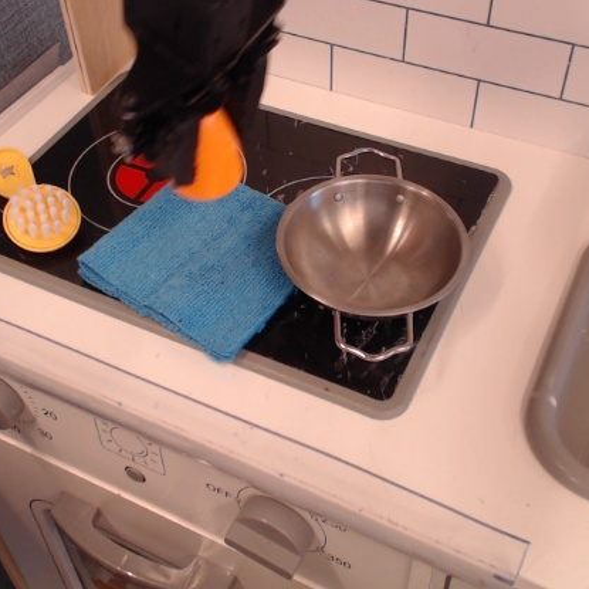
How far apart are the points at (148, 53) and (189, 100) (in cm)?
2.8
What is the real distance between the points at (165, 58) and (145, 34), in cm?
1.6
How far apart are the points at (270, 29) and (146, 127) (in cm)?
8.5
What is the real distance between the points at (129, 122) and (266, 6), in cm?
8.6
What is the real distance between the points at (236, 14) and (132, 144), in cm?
6.7
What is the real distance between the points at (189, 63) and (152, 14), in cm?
2.4
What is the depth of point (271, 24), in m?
0.404
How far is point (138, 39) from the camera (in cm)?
35.9
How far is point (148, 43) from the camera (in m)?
0.358
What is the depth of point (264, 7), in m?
0.383
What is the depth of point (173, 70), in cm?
35.2
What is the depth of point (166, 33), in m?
0.352
